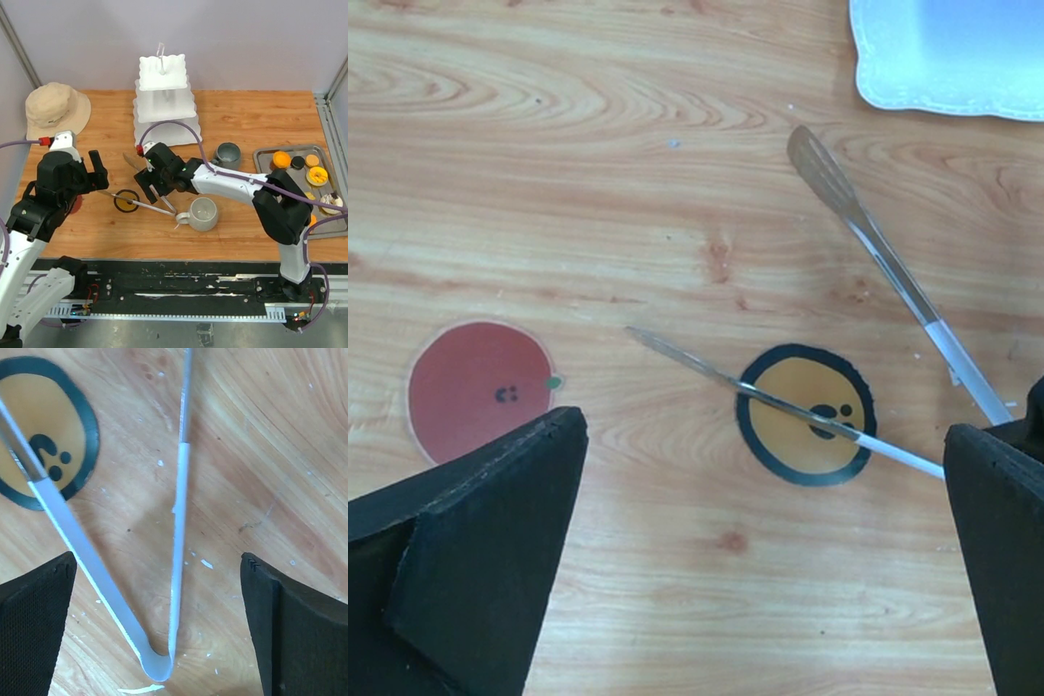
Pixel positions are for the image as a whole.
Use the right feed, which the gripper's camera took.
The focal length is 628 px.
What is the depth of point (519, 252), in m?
0.370
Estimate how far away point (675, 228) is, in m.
0.388
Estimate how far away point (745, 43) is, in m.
0.417
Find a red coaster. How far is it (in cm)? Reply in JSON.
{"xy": [478, 388], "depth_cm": 35.4}
